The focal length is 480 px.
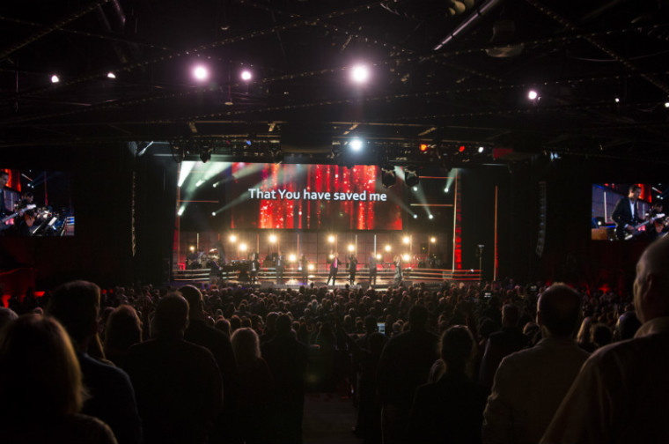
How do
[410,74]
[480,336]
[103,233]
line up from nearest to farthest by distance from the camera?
[480,336] → [410,74] → [103,233]

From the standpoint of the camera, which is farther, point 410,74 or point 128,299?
point 128,299

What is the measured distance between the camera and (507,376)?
220 cm

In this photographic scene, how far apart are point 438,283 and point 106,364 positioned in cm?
2093

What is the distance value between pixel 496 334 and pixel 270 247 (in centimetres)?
2363

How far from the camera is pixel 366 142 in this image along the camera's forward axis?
12789 millimetres

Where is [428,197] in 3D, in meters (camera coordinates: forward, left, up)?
(26.58, -5.17, 1.34)

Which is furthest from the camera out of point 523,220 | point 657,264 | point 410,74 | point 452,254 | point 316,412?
point 452,254

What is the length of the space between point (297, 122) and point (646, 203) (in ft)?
51.9

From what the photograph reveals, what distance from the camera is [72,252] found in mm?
16406

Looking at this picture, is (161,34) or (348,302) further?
(348,302)

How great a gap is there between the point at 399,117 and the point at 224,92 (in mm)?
3408

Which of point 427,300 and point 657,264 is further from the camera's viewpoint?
point 427,300

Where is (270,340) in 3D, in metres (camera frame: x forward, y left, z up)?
(4.39, 0.58, -1.08)

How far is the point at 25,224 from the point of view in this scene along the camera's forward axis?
16266 millimetres

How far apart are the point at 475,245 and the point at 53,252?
1842 centimetres

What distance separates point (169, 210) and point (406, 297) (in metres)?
12.6

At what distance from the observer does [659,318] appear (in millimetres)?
1197

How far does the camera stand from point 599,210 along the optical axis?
1936cm

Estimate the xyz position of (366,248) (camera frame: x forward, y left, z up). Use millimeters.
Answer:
(27781, -1853, -1548)

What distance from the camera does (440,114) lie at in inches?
366

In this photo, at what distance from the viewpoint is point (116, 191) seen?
1655cm

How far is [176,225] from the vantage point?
2356cm
